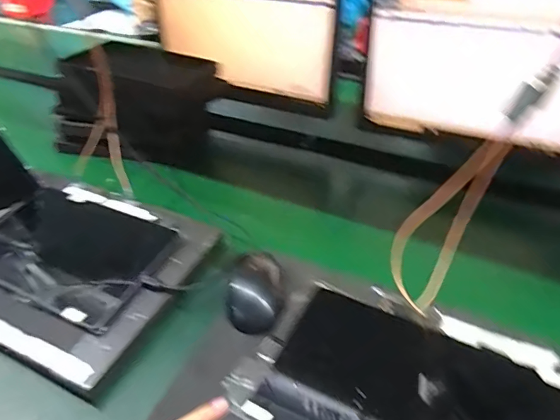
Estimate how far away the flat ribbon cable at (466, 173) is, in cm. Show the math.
Endpoints: (501, 141), (415, 311)
True size ~ 20.7 cm
Size in pixels = sqrt((501 - 415)**2 + (311 - 141)**2) = 191 px
Focal length ~ 470 px
Distance from the camera = focal length * true size / size in pixels = 470 * 20.7 / 191 = 50.9 cm
